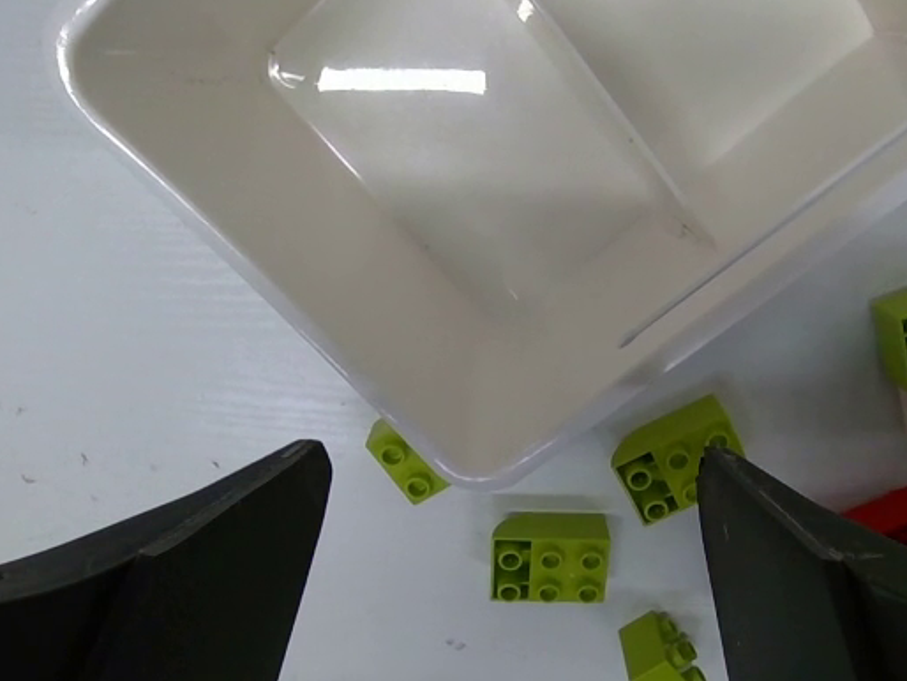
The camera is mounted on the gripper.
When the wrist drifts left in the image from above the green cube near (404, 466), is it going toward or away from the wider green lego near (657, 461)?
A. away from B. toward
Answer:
A.
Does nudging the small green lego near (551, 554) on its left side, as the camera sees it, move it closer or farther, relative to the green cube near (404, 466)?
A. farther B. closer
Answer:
A.
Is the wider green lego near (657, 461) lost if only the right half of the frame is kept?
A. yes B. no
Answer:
B.
